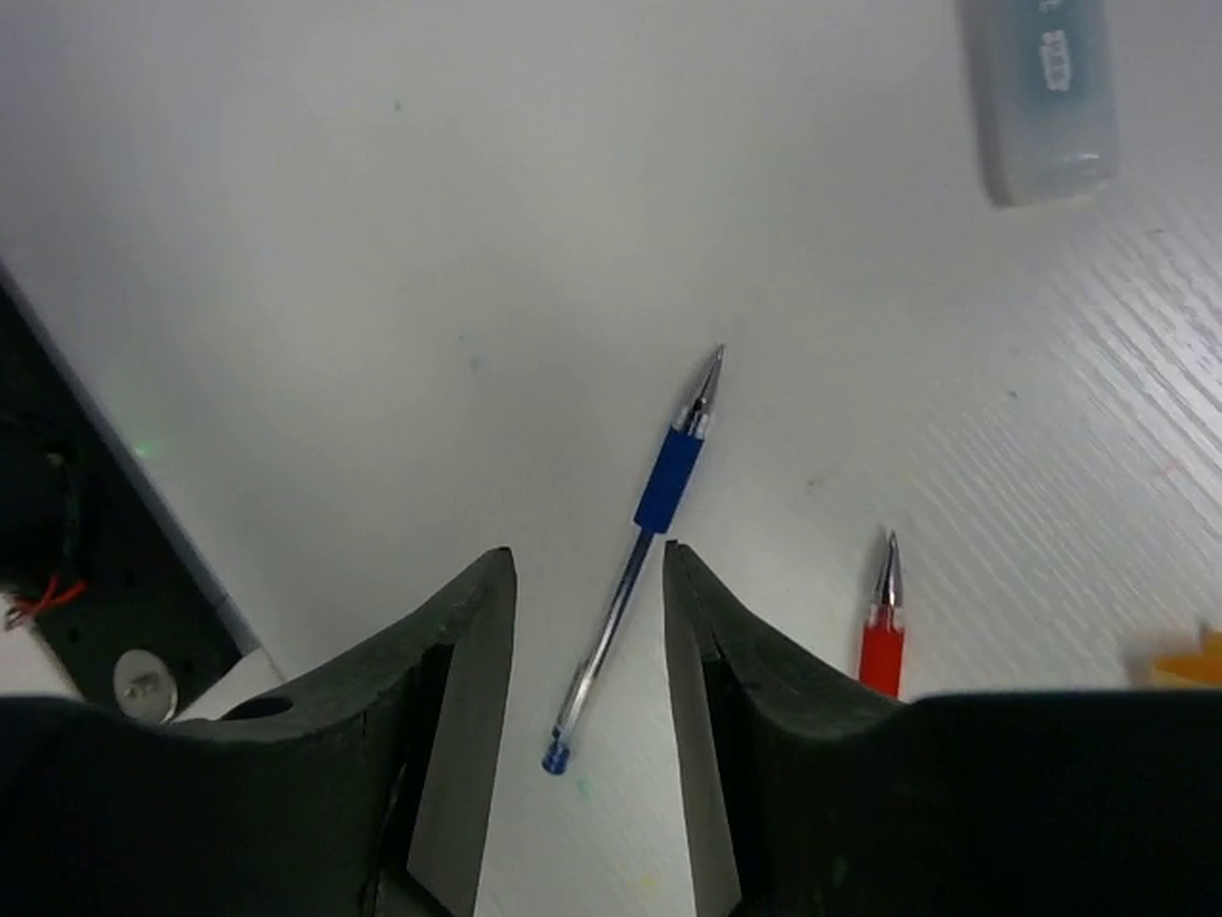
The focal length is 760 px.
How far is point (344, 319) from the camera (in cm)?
23.5
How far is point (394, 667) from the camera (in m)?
0.087
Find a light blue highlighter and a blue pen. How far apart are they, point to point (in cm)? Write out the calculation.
Light blue highlighter: at (1037, 52), depth ≈ 16.5 cm
Blue pen: at (684, 438), depth ≈ 20.2 cm
Difference across the image ≈ 11.3 cm
Depth difference = 20.2 - 16.5 = 3.7 cm
Total distance = √(difference across the image² + depth difference²) = √(11.3² + 3.7²) = 11.9 cm
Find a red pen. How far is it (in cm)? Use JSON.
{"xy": [881, 663], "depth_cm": 19.2}
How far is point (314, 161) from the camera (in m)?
0.232
